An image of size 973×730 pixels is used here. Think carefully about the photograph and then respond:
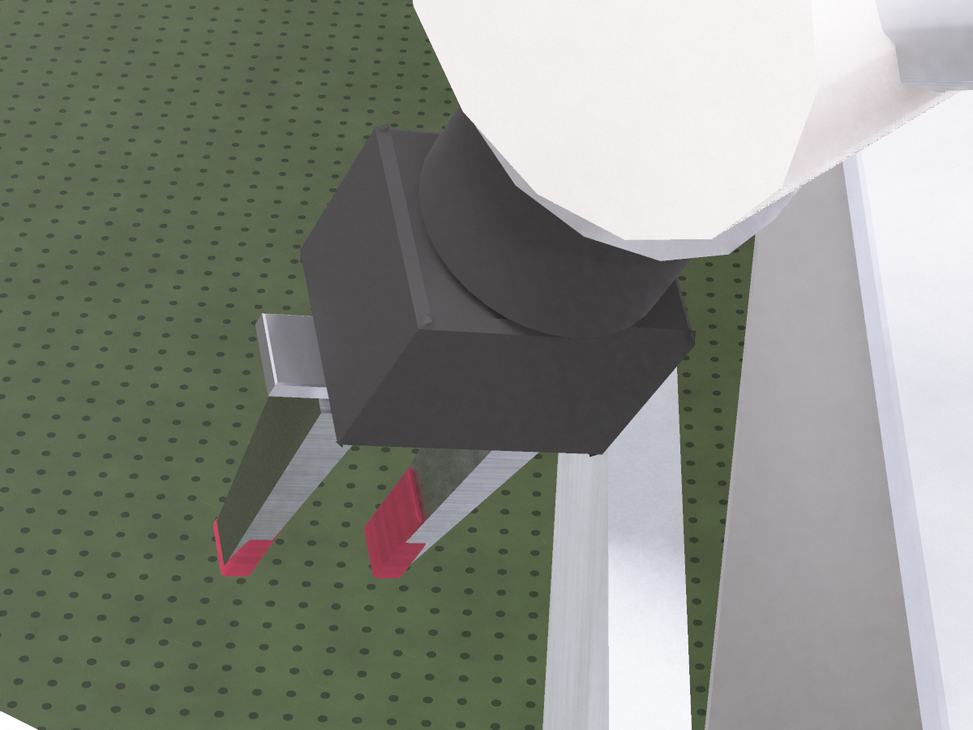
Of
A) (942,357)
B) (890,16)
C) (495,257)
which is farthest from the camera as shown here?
(942,357)

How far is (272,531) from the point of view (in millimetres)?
707

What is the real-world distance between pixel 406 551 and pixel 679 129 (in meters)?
0.255

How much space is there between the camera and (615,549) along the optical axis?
71.8 cm

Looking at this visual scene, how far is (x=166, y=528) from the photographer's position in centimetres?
216.5

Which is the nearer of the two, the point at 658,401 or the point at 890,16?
the point at 890,16

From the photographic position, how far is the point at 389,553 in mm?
734

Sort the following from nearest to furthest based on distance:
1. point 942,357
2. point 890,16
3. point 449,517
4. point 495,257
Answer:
point 890,16, point 495,257, point 449,517, point 942,357

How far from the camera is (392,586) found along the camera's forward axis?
2115 mm

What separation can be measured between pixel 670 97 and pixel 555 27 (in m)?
0.029

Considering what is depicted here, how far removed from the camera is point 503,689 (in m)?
2.022

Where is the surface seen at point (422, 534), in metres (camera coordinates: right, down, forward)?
(-0.017, 0.045, 0.726)

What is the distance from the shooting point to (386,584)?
2.117m

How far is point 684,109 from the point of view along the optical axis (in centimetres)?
50.0

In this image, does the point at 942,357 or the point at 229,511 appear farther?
the point at 942,357

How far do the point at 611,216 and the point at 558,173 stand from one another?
0.014 meters

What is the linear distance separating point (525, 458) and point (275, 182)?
1.925 m

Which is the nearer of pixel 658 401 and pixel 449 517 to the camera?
pixel 449 517

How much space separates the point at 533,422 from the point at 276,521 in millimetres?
91

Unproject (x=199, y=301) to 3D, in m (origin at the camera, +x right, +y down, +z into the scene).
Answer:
(-0.255, -0.056, 2.427)

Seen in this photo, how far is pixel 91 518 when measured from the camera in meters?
2.172

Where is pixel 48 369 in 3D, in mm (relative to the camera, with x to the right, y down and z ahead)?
(-374, 4, 2336)

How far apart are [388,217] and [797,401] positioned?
894mm
